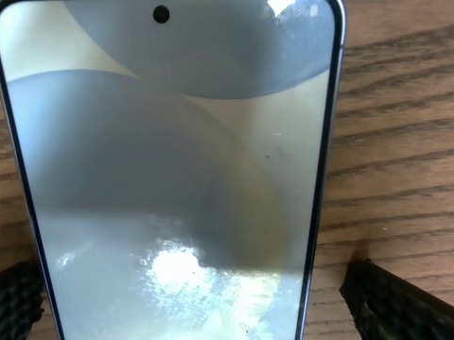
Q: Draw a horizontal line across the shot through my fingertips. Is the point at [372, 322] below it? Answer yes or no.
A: Yes
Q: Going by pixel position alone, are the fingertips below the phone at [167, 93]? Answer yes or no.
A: Yes
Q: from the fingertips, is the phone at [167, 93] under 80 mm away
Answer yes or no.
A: Yes
